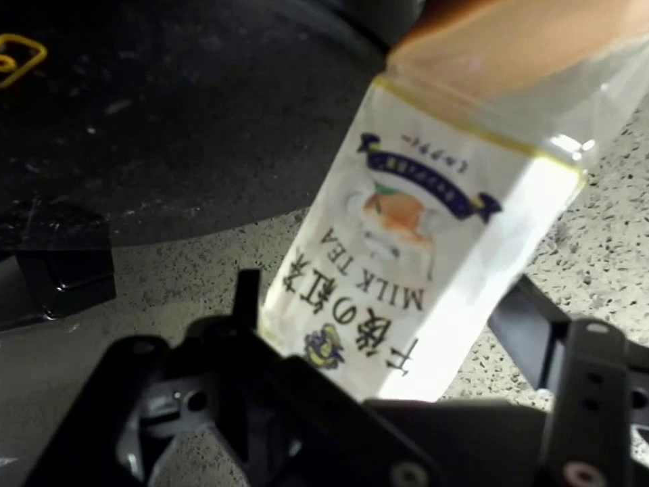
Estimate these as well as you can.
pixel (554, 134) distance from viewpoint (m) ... 0.113
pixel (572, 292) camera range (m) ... 0.269
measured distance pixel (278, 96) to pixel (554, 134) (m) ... 0.081
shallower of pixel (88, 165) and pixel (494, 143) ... pixel (494, 143)
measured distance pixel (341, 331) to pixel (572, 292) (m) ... 0.188
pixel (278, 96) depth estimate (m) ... 0.156
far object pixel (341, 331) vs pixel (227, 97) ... pixel (227, 97)
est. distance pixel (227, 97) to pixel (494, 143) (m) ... 0.079
